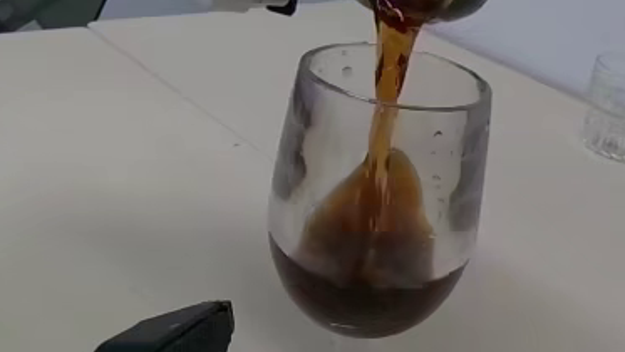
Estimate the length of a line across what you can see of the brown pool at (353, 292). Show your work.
True span ≈ 5.4 cm
Edges: (282, 283), (440, 305)
Apparent span = √((440 - 282)² + (305 - 283)²) = 160 px
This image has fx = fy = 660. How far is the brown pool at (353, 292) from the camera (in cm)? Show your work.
Distance = focal length · true span / apparent span = 660 · 5.4 / 160 = 22.3 cm
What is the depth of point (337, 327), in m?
0.224
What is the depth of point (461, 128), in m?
0.189
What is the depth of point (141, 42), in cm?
68.8
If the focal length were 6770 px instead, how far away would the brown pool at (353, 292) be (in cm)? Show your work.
Distance = focal length · true span / apparent span = 6770 · 5.4 / 160 = 228.5 cm
